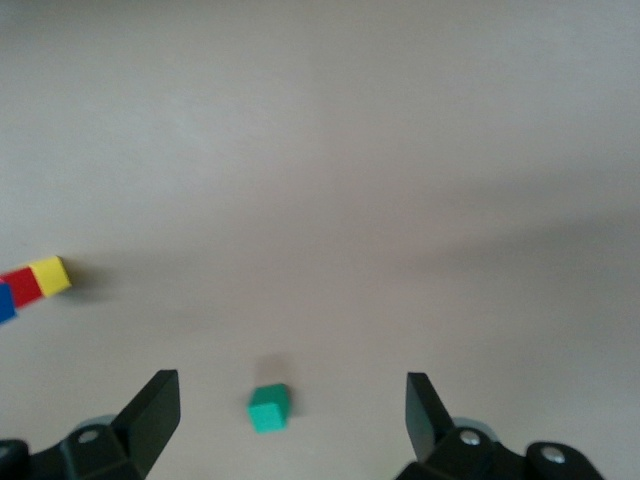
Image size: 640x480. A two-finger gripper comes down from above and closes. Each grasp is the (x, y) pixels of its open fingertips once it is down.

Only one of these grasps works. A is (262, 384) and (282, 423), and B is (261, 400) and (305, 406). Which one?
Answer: A

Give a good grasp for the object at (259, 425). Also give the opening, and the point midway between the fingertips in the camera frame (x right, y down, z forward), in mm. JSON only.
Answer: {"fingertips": [[245, 409], [293, 388]], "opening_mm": 89, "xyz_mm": [-84, 247, 606]}

